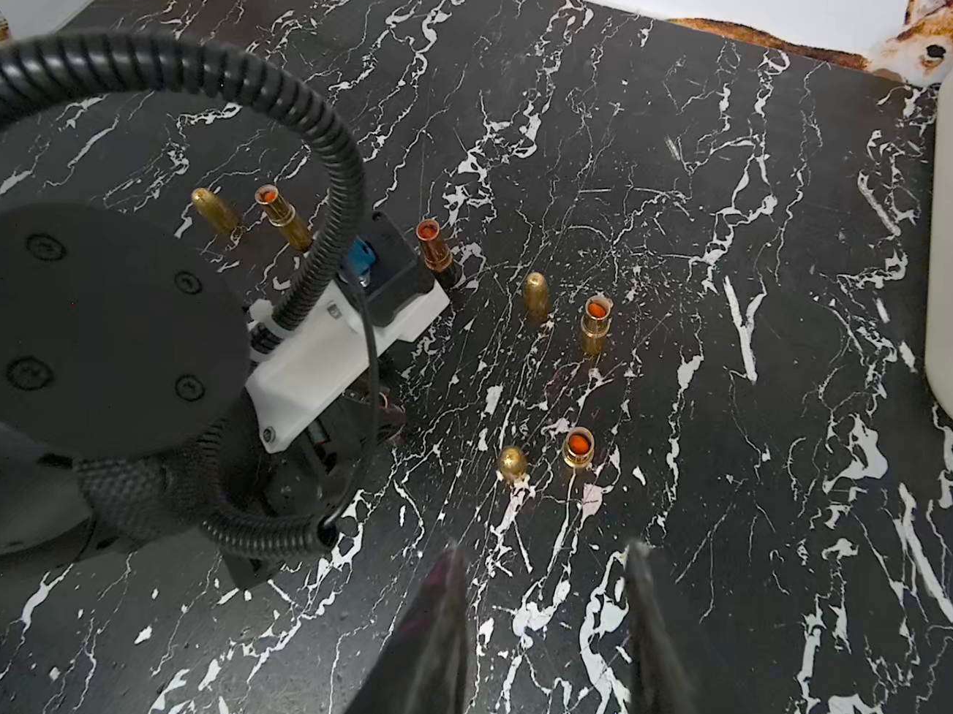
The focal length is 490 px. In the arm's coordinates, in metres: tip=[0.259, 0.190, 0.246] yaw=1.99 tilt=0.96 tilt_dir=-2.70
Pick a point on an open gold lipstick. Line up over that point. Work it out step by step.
Open gold lipstick: at (580, 447)
Where the gripper would land: (559, 573)
Gap right in the image ≈ 0.013 m
Gap up in the image ≈ 0.060 m
Image right, in the arm's axes = (cos(yaw), sin(yaw)) = (cos(1.99), sin(1.99)) = (-0.407, 0.913)
Image up, in the arm's axes = (-sin(yaw), cos(yaw)) = (-0.913, -0.407)
Move = gap right * image right + gap up * image up = 0.013 * (-0.407, 0.913) + 0.060 * (-0.913, -0.407) = (-0.060, -0.013) m
New position = tip + move = (0.259, 0.190) + (-0.060, -0.013) = (0.199, 0.177) m
Length of the move = sqrt((-0.060)^2 + (-0.013)^2) = 0.061 m
Lined up to begin with (within 0.02 m)? 0.061 >= 0.02, so no
